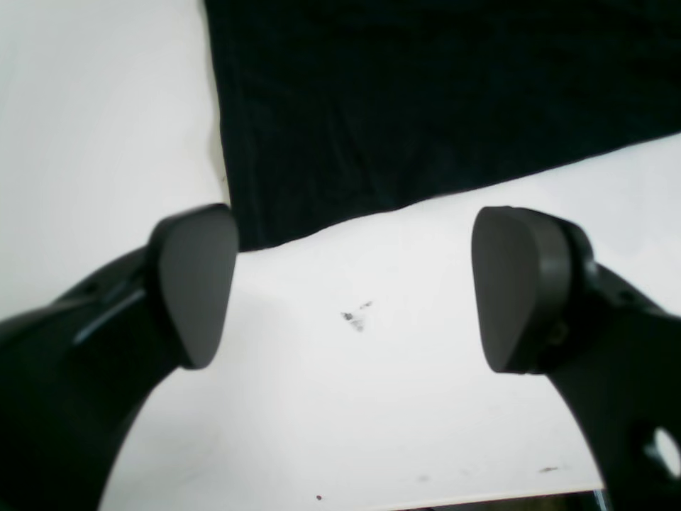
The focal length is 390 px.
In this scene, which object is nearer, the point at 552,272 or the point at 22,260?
the point at 552,272

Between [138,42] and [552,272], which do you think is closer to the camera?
[552,272]

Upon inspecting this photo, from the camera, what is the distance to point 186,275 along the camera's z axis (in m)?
0.085

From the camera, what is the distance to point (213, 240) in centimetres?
9.4

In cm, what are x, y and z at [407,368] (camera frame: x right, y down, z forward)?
(3.6, 6.0, 20.1)

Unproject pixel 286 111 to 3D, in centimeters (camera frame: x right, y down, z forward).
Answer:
(-3.4, -9.0, 24.5)

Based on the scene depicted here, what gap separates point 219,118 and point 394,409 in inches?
8.24

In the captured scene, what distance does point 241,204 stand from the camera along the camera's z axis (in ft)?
0.778

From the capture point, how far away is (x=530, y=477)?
0.584 ft

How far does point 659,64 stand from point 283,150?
21.6 centimetres

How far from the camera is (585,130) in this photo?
7.97 inches

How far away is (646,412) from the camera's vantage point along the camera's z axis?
5.9cm

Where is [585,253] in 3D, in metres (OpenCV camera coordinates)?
(0.046, 0.000, 0.070)

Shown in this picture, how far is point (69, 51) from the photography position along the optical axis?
0.986 feet

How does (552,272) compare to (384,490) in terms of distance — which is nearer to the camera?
(552,272)

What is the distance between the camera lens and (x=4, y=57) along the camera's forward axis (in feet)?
1.041

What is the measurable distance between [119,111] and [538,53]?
0.275 meters

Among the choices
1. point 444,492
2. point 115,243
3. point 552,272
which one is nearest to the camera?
point 552,272

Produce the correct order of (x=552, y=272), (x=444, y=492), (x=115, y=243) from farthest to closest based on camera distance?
(x=115, y=243)
(x=444, y=492)
(x=552, y=272)

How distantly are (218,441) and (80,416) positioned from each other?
0.175m

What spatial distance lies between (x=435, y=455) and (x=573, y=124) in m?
0.190

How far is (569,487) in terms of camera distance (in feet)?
0.567

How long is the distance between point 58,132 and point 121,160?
2.45 inches
